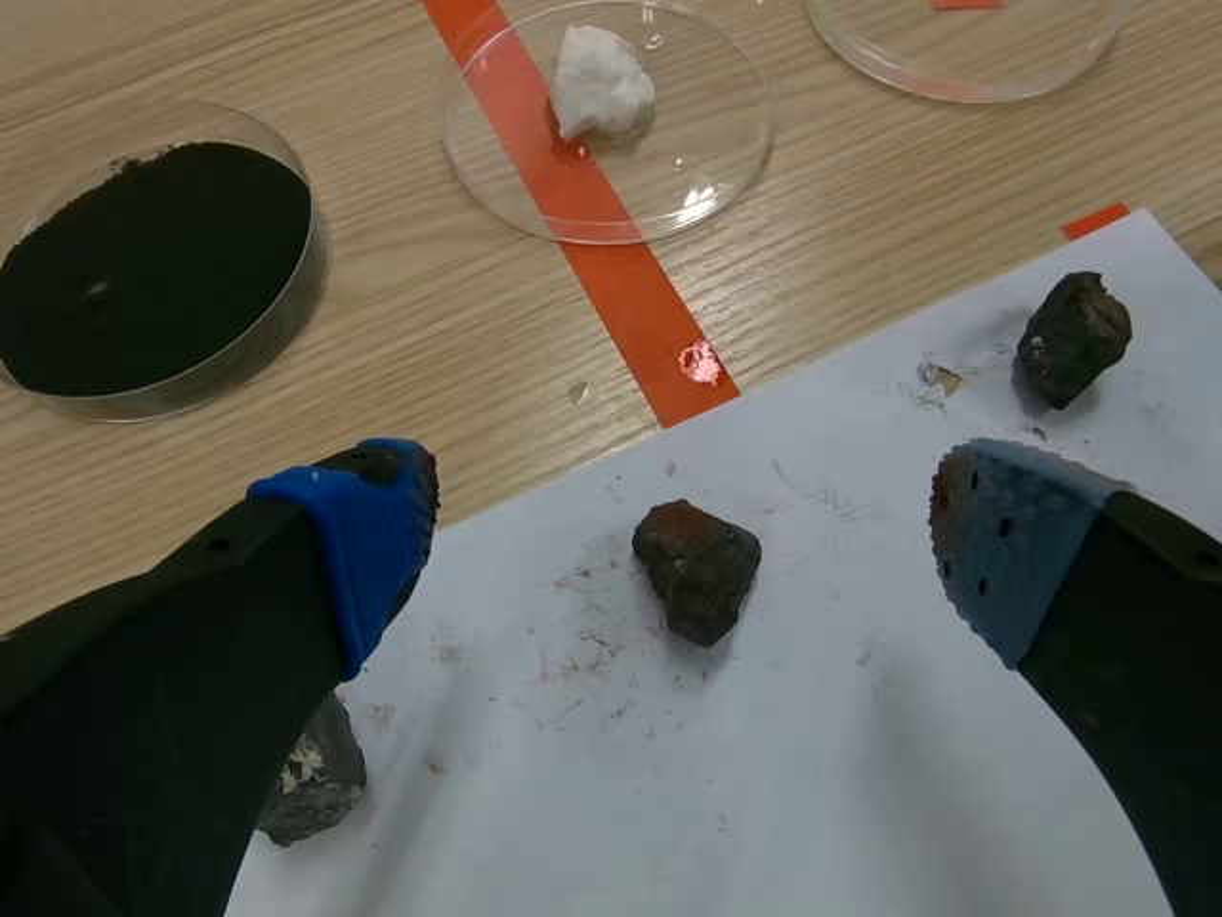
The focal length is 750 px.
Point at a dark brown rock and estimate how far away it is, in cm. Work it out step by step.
Location: (697, 568)
Opposite edges: (632, 543), (745, 599)
Size in the image = √((745 - 632)² + (599 - 543)²) = 126 px
Physical size ≈ 2.5 cm
Distance = focal length · physical size / size in the image = 750 · 2.5 / 126 = 14.9 cm
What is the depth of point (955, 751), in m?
0.143
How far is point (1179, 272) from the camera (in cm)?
18.3
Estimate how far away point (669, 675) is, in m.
0.150
